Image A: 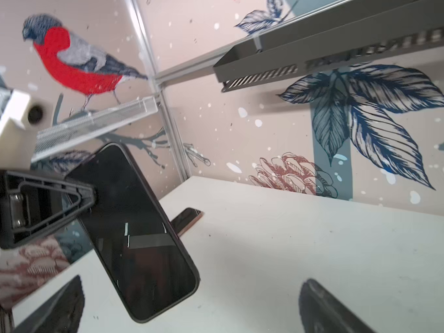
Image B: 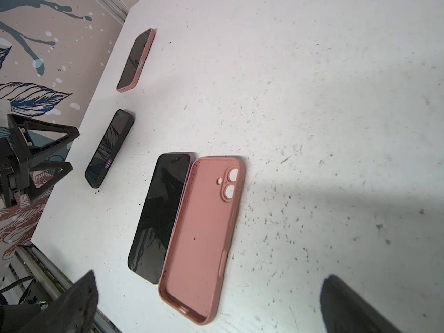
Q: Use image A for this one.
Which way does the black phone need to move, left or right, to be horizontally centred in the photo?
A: right
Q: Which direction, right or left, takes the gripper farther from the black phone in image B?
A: right
